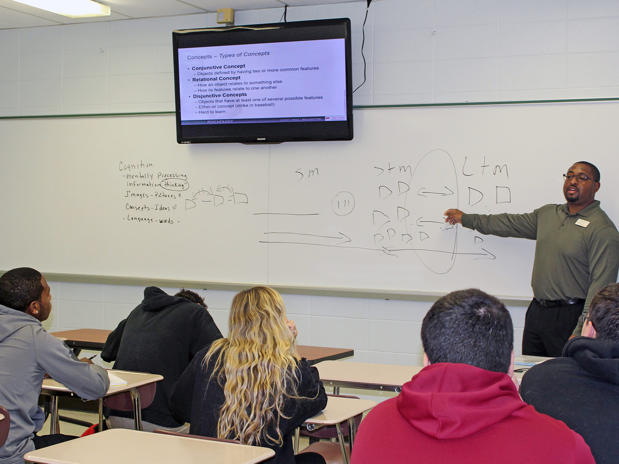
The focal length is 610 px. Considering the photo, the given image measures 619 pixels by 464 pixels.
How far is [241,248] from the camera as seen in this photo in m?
4.44

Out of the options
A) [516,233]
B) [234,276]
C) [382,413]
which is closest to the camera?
[382,413]

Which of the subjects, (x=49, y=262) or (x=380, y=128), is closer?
(x=380, y=128)

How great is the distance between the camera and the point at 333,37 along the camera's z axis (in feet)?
13.1

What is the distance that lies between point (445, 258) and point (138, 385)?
7.31ft

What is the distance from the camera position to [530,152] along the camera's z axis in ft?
12.6

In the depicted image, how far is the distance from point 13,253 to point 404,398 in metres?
4.61

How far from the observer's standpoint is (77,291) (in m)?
4.84

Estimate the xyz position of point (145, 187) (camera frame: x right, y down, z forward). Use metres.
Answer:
(-1.25, -0.34, 4.66)

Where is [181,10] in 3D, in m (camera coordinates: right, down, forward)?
(-0.93, -1.61, 4.43)

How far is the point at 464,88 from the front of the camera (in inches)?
156

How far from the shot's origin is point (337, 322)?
4.25m

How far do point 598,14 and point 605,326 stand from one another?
2.66m

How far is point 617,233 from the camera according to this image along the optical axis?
3.37 metres

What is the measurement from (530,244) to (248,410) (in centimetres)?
254

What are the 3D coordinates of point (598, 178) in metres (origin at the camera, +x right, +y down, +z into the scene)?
(1.65, -0.30, 3.50)

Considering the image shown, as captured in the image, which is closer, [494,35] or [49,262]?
[494,35]

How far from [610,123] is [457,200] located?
39.4 inches

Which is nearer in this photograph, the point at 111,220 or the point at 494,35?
the point at 494,35

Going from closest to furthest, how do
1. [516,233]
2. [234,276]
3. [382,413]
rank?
[382,413] < [516,233] < [234,276]

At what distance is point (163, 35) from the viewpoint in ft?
15.1

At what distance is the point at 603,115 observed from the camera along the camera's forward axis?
370cm

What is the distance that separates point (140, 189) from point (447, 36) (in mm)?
2487
